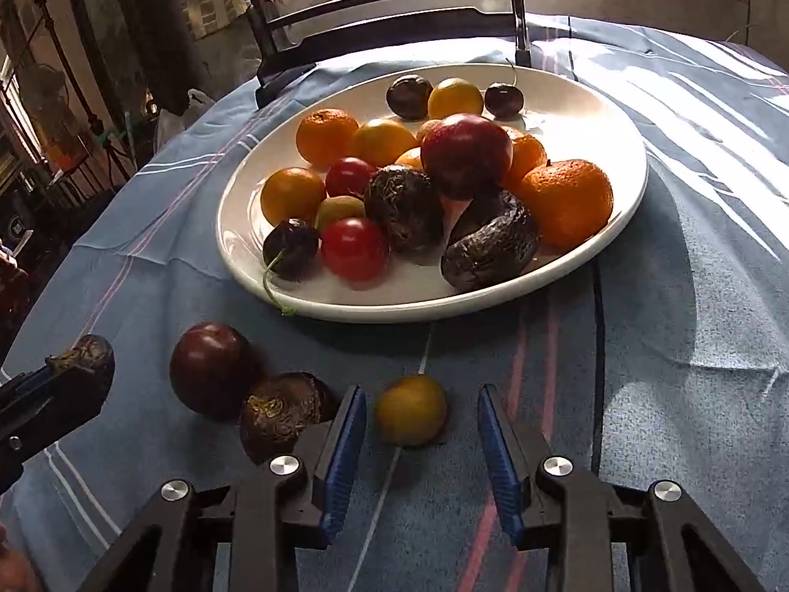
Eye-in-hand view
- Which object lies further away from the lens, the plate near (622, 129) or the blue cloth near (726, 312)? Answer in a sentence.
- The plate is farther.
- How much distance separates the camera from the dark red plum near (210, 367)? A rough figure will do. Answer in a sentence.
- Its depth is about 13 cm.
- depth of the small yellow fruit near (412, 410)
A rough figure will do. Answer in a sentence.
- It's about 12 cm away.
